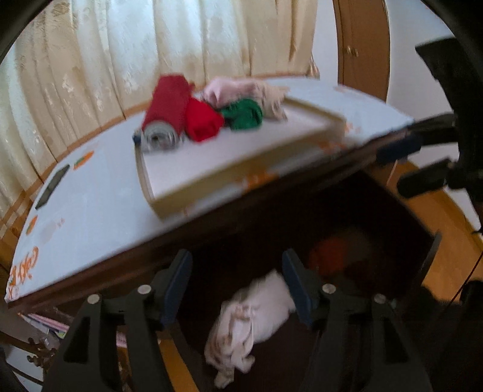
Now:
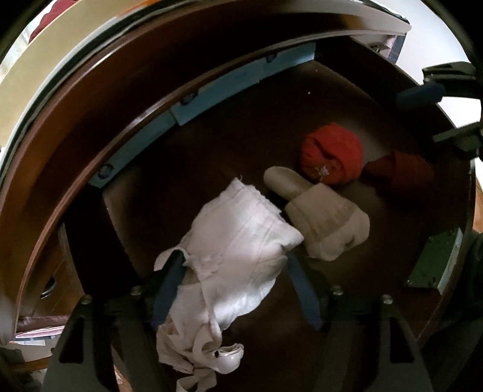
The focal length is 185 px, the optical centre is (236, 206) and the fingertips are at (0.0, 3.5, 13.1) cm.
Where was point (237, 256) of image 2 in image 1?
[267, 308]
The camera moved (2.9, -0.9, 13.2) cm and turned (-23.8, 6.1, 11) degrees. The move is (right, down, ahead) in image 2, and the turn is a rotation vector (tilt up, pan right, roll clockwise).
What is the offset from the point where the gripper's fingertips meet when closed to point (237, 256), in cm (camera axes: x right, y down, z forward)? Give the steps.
In image 1: (267, 308)
Lens distortion: too large to triangulate
Depth by eye ≈ 10.2 cm
Right of the camera ≈ 0.1 cm
Down from the camera ≈ 2.9 cm
Offset = (right, down, depth) - fingertips = (0.1, 2.9, 10.2) - (0.0, 3.5, 13.1) = (0.1, -0.6, -2.9) cm
Between the fingers? maybe
